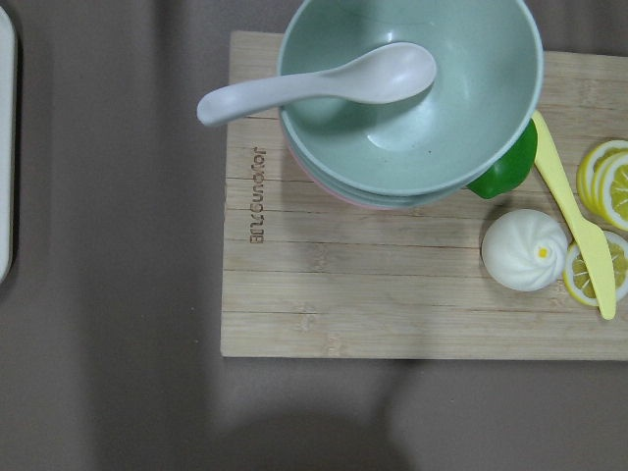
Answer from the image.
(1) Let me know the depth of the wooden board @ <392, 294>. Use meters. Roughly is fine.
Solution: 0.35 meters
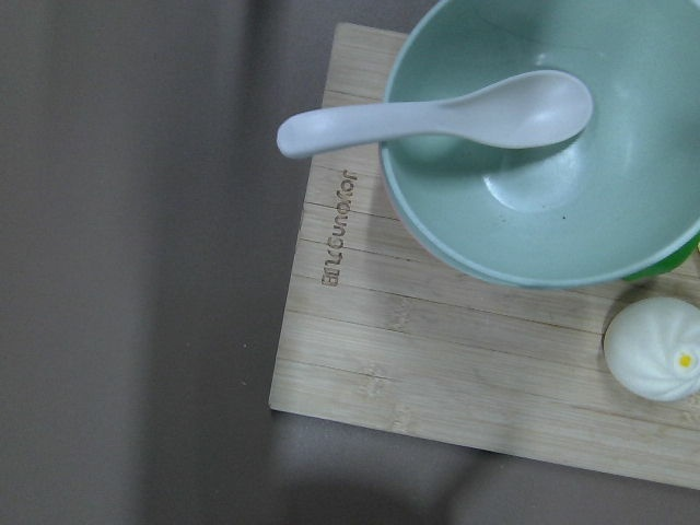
(2) Let me know the depth of the spot at <249, 400>. Use meters. Roughly is fine.
Solution: 0.33 meters
